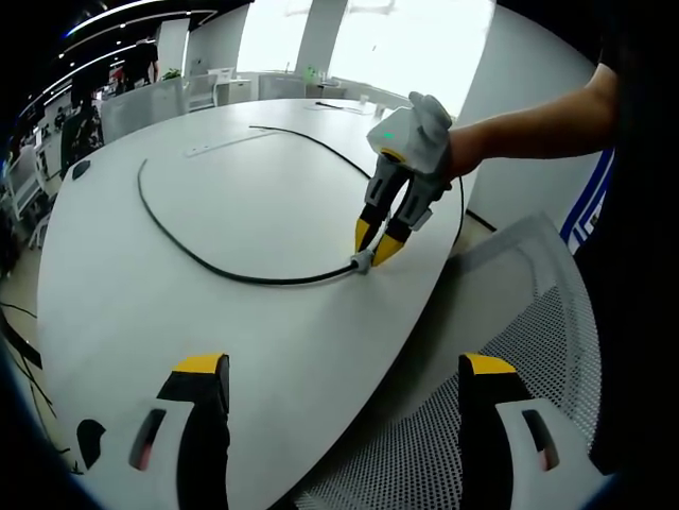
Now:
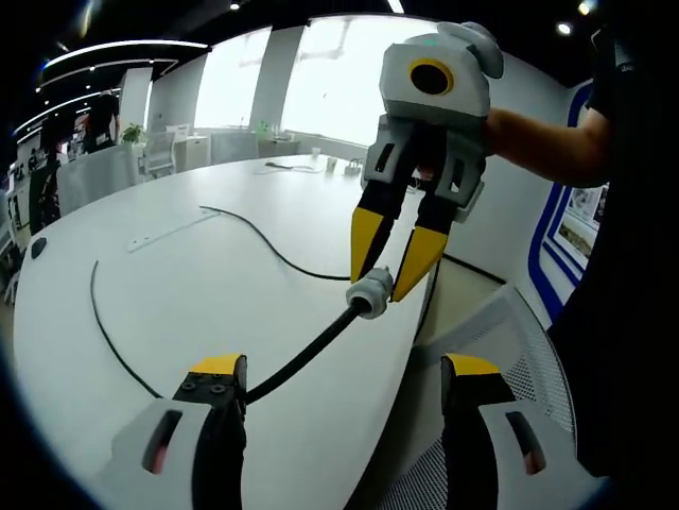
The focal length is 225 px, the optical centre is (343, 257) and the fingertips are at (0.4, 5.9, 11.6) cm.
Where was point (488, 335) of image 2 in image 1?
[519, 245]
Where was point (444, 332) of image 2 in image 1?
[478, 242]
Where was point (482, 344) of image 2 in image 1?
[513, 254]
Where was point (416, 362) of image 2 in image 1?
[452, 270]
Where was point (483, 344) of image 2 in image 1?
[514, 254]
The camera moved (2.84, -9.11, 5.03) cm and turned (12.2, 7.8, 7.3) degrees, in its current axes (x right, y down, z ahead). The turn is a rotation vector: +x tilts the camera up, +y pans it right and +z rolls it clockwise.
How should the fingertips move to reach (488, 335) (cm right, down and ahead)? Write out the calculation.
Same point in image 1: (519, 245)
Lens distortion: too large to triangulate
Estimated depth ~ 24.1 cm
Right of the camera ~ 19.3 cm
Down from the camera ~ 10.3 cm
Offset = (right, down, depth) - fingertips = (19.3, 10.3, 24.1) - (0.4, 5.9, 11.6) = (18.9, 4.4, 12.5) cm
Would the fingertips close on that exact spot? no
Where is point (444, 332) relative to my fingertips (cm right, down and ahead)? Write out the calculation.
Same point in image 1: (478, 242)
Lens distortion: too large to triangulate
Estimated depth ~ 31.1 cm
Right of the camera ~ 15.6 cm
Down from the camera ~ 11.6 cm
Offset = (right, down, depth) - fingertips = (15.6, 11.6, 31.1) - (0.4, 5.9, 11.6) = (15.2, 5.7, 19.5) cm
Would the fingertips close on that exact spot? no
